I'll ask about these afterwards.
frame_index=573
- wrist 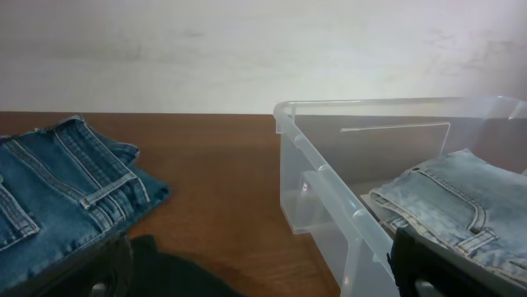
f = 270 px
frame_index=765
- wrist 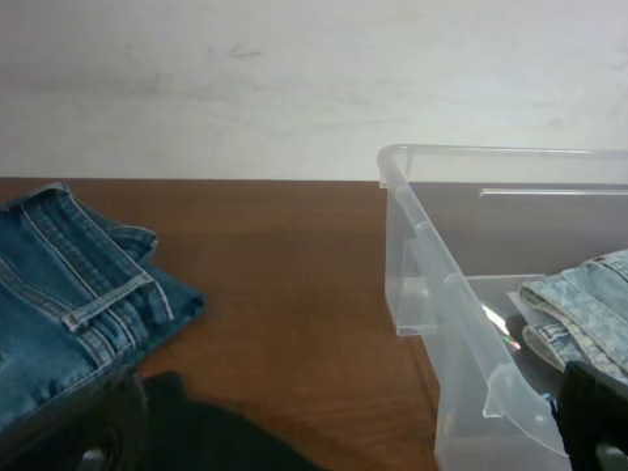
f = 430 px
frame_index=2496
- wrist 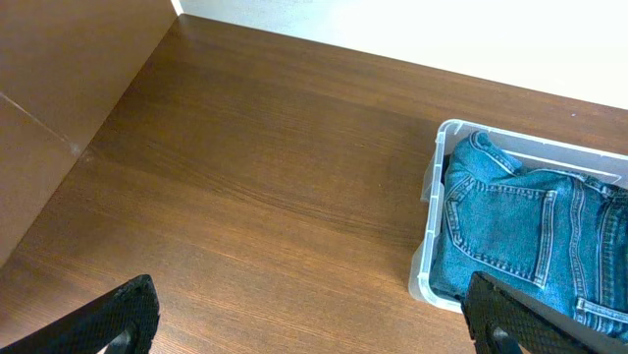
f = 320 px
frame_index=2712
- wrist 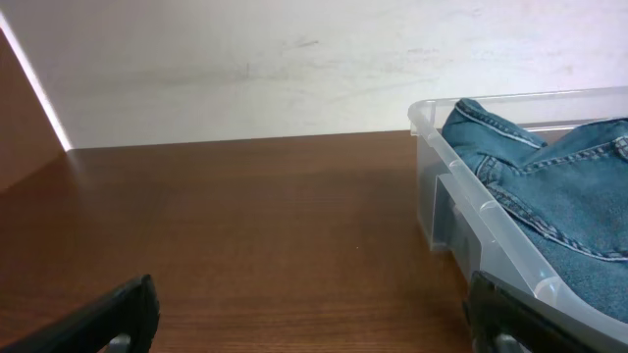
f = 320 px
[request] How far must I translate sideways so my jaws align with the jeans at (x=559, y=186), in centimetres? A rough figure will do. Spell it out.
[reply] right: twenty centimetres
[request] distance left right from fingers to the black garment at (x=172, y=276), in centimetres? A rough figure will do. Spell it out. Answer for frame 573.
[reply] left: nine centimetres
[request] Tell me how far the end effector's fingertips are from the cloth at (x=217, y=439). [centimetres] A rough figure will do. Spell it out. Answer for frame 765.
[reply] twenty centimetres
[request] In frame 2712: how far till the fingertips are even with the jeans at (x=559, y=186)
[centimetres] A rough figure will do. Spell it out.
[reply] sixteen centimetres
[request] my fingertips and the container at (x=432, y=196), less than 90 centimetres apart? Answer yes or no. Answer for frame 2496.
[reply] yes
